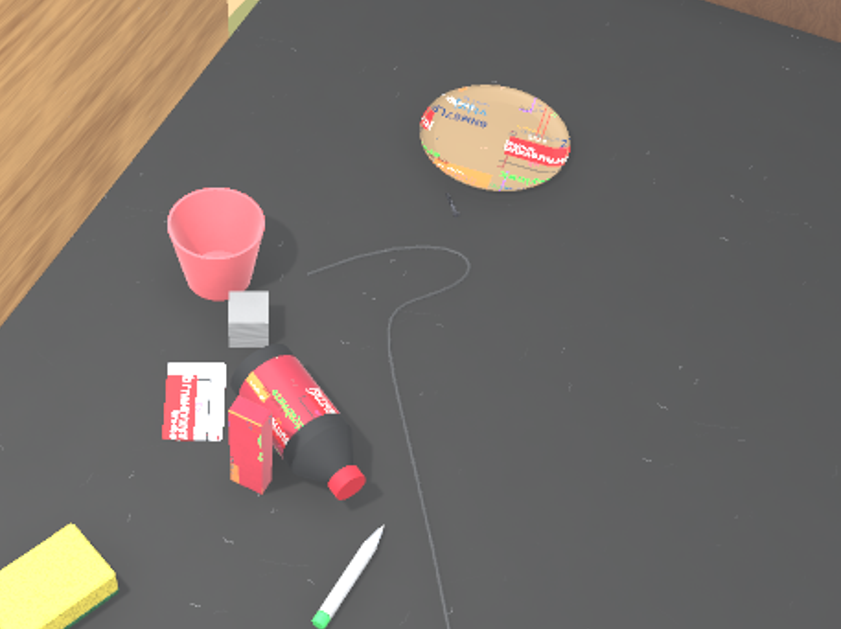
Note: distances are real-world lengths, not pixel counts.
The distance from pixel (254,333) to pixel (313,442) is 15.8 cm.
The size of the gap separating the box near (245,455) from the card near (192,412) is 3.3 cm.
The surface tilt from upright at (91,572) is 90°.
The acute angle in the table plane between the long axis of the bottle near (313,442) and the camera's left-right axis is 54°.
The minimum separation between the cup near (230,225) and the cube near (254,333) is 1.4 cm.
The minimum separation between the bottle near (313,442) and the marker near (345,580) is 3.6 cm.
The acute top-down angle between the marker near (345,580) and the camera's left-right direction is 62°.
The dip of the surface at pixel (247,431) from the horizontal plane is 89°.
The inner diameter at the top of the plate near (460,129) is 16.3 cm.
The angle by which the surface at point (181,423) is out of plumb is 90°.
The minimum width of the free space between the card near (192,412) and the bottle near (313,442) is 1.7 cm.
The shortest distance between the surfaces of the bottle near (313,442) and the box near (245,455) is 1.1 cm.
